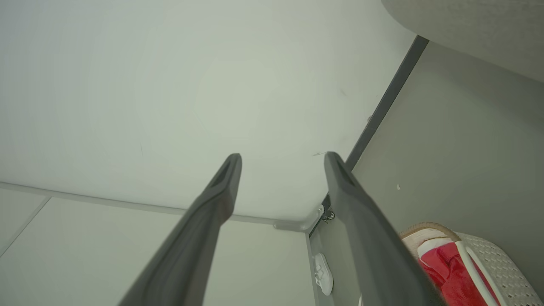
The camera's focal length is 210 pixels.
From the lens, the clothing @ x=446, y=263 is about thirty-five centimetres away.
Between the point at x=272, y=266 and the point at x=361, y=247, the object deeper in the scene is the point at x=272, y=266.
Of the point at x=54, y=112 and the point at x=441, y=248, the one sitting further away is the point at x=54, y=112.
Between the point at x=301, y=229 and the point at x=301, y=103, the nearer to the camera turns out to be the point at x=301, y=103.
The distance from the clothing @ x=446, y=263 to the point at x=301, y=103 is fifty-four centimetres.
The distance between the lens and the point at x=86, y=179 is eighty-three centimetres.
